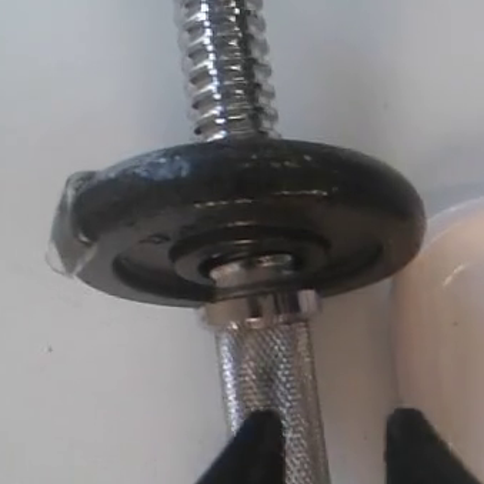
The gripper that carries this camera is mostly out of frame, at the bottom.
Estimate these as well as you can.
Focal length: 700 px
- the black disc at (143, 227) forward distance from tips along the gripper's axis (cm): 4
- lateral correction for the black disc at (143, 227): left
